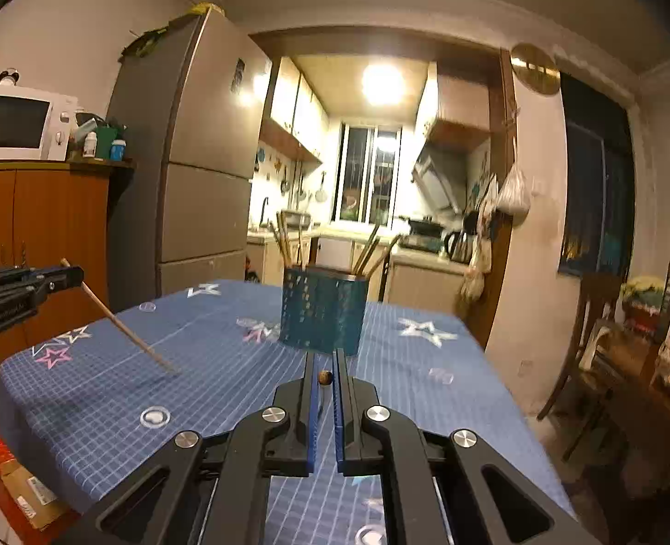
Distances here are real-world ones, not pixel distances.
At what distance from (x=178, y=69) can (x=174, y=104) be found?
0.167 m

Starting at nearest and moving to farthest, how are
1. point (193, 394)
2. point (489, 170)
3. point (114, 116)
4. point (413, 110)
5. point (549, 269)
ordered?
1. point (193, 394)
2. point (114, 116)
3. point (549, 269)
4. point (489, 170)
5. point (413, 110)

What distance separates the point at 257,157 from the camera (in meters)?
2.553

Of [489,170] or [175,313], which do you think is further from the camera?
[489,170]

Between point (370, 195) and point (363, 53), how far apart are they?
222.0 cm

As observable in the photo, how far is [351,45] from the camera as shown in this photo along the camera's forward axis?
4.456 ft

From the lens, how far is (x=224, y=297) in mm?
727

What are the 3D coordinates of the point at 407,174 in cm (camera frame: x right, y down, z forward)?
(92.9, -125.1, 341.8)

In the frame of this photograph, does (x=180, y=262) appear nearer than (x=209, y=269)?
Yes

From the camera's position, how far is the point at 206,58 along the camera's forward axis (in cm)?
78.3

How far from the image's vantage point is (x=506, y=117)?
115.2 centimetres

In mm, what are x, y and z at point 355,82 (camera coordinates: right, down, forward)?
(217, -1882, 2358)

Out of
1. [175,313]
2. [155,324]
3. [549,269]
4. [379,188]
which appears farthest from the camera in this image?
[379,188]

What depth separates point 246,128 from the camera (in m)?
1.170

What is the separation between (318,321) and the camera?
1.543ft

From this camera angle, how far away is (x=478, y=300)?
4.853 ft

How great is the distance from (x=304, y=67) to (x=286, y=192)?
1.622m

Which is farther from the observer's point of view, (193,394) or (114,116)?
(114,116)

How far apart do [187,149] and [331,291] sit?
812 millimetres

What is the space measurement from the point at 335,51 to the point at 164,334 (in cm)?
189.2

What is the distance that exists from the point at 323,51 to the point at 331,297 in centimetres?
181.8

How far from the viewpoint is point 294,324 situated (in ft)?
1.601

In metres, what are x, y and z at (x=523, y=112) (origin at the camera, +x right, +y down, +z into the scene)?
(1.039, -0.884, 1.118)
